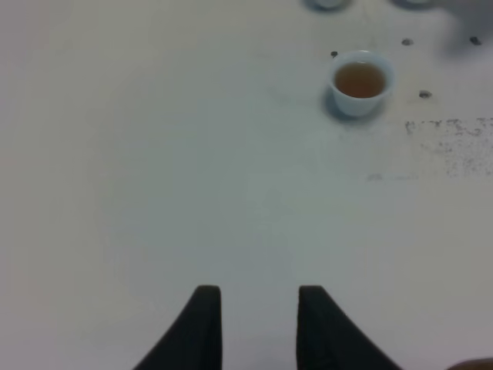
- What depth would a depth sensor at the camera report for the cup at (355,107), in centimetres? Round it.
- 40 cm
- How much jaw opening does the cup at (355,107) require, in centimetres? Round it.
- 5 cm
